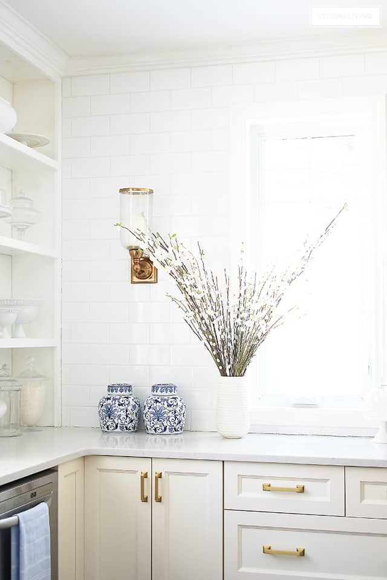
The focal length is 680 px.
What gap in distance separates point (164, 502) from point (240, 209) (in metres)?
1.39

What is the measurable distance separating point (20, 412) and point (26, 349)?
0.34 metres

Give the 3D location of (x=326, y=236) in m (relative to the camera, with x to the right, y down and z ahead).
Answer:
(0.62, -0.25, 3.19)

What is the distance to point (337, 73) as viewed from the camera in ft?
10.5

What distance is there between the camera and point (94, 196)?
11.3ft

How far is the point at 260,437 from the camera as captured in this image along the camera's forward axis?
3068 millimetres

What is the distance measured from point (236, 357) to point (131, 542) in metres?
0.90

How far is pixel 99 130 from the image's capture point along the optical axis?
3.46 meters

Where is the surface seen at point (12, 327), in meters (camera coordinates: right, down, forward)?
(-0.90, 0.19, 3.38)

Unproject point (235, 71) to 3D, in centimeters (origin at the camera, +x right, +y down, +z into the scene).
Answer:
(21, -107, 330)

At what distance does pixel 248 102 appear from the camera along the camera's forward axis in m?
3.28

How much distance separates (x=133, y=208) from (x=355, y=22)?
1.29 m

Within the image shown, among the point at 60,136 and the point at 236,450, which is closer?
the point at 236,450

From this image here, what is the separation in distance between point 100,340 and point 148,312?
290mm

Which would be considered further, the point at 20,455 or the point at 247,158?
the point at 247,158

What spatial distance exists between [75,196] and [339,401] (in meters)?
1.66

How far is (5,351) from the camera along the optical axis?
11.2 feet

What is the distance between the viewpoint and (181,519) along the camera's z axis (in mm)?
2705

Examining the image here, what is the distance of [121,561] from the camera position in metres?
2.76

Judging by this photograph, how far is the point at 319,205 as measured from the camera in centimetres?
330
